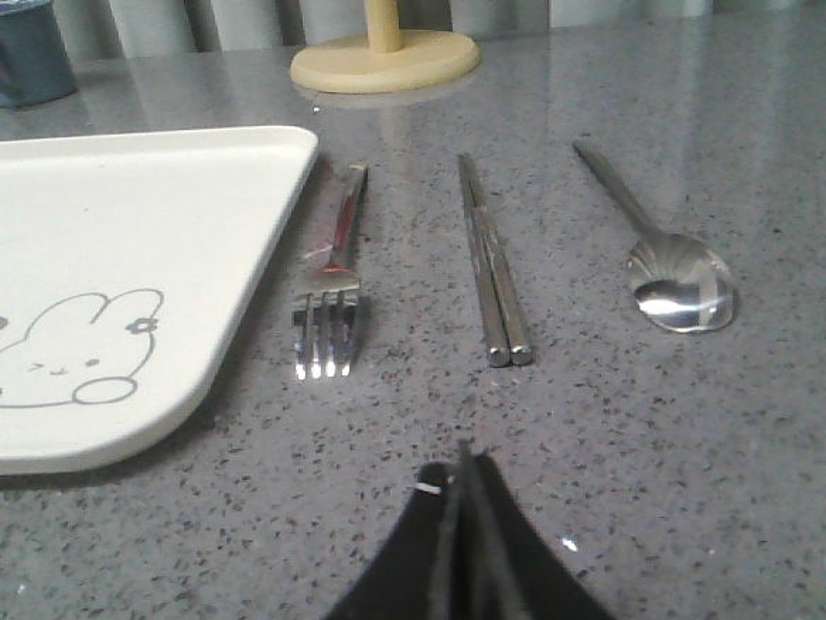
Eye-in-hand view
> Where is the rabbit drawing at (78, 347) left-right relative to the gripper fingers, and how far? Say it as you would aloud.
five inches left
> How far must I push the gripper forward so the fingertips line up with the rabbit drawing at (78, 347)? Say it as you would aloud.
five inches
